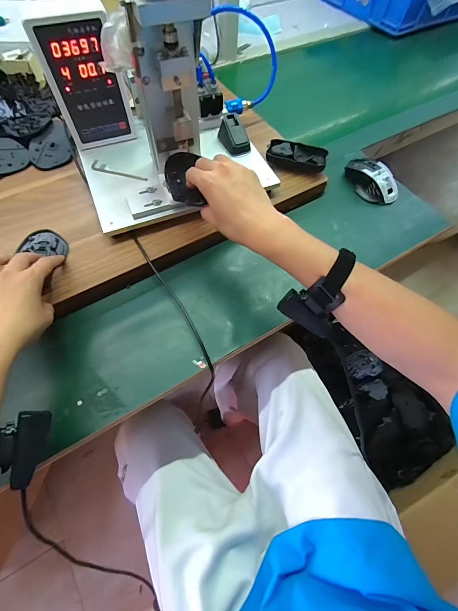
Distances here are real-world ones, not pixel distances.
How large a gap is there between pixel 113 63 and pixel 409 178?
1101 millimetres

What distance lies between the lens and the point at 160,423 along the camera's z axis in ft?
1.680

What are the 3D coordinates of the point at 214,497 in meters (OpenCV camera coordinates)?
(-0.024, 0.312, 0.477)

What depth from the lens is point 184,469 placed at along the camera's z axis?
1.580 ft

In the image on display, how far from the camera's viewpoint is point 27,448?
300mm

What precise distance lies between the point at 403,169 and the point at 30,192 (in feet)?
3.864

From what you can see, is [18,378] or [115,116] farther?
[115,116]

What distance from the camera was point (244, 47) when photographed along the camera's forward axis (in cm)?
84.1

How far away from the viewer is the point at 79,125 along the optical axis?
492 mm

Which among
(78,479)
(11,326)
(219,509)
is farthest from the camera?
(78,479)

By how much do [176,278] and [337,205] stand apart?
12.93 inches

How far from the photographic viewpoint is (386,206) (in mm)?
557

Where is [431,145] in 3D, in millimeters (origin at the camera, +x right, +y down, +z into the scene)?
(653, -514, 946)

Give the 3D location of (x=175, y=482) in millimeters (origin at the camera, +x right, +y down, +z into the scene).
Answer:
(-84, 277, 459)

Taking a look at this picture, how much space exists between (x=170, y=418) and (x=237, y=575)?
23.8 centimetres

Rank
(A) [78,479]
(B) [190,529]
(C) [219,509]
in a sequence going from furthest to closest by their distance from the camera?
1. (A) [78,479]
2. (C) [219,509]
3. (B) [190,529]

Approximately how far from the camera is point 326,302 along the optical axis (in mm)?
322

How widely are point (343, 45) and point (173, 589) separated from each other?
1.413 meters

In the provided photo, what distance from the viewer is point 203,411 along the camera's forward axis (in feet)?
3.476

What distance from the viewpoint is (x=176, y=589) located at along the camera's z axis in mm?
394

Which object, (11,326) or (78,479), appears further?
(78,479)

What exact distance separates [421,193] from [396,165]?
0.456 feet

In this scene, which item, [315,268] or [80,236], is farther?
[80,236]
